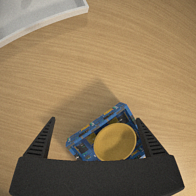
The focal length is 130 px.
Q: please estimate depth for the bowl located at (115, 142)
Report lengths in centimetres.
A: Maybe 25.4cm.
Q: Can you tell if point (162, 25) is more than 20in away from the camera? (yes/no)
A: No
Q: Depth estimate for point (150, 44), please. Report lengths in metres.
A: It's 0.257m away.
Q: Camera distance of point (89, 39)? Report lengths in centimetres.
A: Point (89, 39) sits about 23.1cm away.
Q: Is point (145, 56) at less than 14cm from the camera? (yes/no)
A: No
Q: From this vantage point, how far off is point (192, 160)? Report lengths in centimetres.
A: That's 33.1cm.
